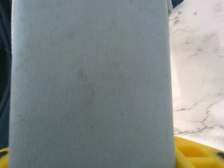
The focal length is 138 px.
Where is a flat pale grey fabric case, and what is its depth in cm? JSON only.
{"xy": [91, 84], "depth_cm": 5.5}
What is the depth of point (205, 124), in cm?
14.4
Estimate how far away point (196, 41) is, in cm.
14.9
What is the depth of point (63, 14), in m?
0.056
